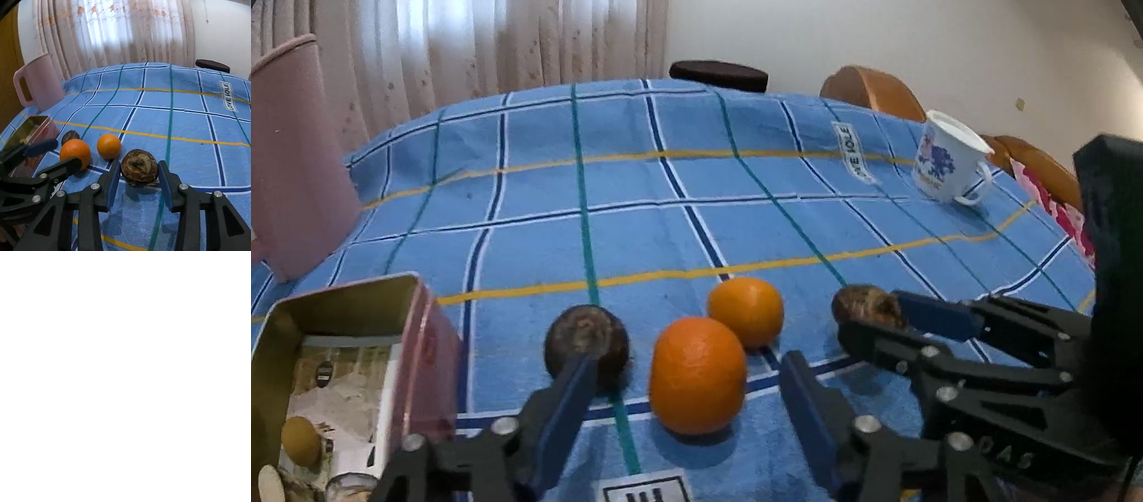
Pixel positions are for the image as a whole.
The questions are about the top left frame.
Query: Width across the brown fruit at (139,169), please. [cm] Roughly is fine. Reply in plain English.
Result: To grasp the brown fruit at (139,169), the gripper must open about 4 centimetres.
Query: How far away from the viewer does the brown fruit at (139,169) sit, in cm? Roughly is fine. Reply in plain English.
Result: The range from the camera to the brown fruit at (139,169) is 11 centimetres.
